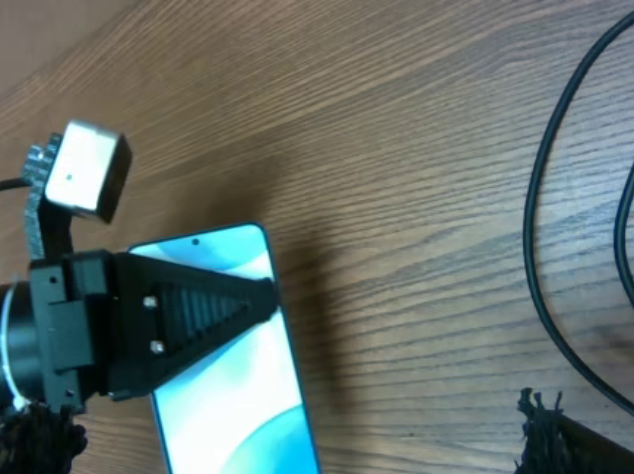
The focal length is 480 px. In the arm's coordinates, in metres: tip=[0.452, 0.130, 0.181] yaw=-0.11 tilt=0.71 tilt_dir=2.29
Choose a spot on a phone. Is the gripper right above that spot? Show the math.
Phone: pixel (233, 417)
Going straight down, the gripper lands at: (491, 335)
Gap right in the picture ≈ -0.111 m
Gap up in the picture ≈ -0.041 m
Picture right, in the arm's axes = (cos(yaw), sin(yaw)) = (cos(-0.11), sin(-0.11)) = (0.994, -0.110)
Picture up, in the arm's axes = (-sin(yaw), cos(yaw)) = (0.110, 0.994)
Move = gap right * picture right + gap up * picture up = -0.111 * (0.994, -0.110) + (-0.041) * (0.110, 0.994) = (-0.115, -0.029) m
Target = tip + move = (0.452, 0.130) + (-0.115, -0.029) = (0.337, 0.101) m
Length of the move = sqrt((-0.115)^2 + (-0.029)^2) = 0.119 m
Lined up (within 0.02 m)? 0.119 >= 0.02, so no
